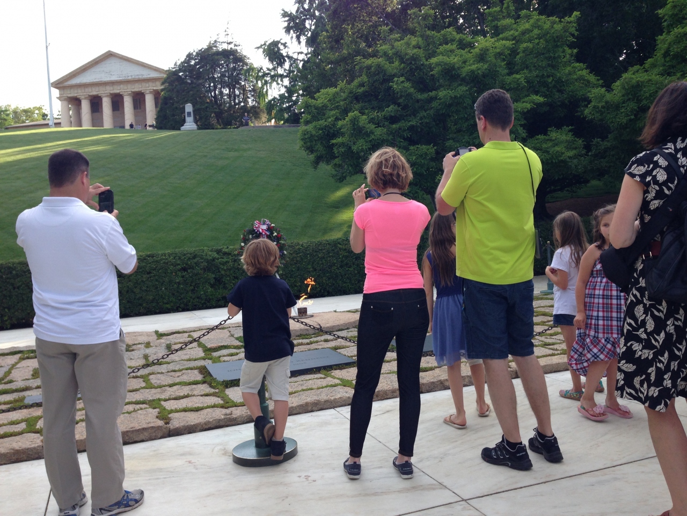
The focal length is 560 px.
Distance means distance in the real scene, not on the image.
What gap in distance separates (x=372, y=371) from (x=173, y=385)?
309cm

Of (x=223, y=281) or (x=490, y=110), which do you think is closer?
(x=490, y=110)

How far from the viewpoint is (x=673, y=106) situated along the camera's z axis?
2609mm

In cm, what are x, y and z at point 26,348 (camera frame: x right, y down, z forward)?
(-460, 131, 815)

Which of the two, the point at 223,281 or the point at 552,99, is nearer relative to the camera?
the point at 223,281

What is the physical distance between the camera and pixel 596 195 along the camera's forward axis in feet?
81.7

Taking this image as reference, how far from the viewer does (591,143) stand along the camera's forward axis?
17203mm

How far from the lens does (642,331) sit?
2637mm

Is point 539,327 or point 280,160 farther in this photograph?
point 280,160

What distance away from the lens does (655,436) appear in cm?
263

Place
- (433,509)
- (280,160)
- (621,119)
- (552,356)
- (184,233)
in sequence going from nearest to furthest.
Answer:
(433,509) → (552,356) → (621,119) → (184,233) → (280,160)

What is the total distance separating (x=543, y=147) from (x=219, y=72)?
4234cm

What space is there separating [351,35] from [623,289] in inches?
833

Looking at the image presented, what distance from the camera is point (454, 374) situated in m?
4.21

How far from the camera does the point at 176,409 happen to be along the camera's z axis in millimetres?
4809

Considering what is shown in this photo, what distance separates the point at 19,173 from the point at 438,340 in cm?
2296

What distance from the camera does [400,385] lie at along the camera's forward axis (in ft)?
11.2

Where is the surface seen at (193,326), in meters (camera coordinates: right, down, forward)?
(-2.49, 1.14, 9.33)

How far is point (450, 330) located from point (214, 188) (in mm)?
19962

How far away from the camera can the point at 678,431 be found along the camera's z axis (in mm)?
2590

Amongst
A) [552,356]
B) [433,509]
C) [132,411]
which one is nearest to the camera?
[433,509]

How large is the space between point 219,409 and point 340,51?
74.2 ft

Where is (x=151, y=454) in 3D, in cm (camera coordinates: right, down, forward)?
(-137, 140, 402)
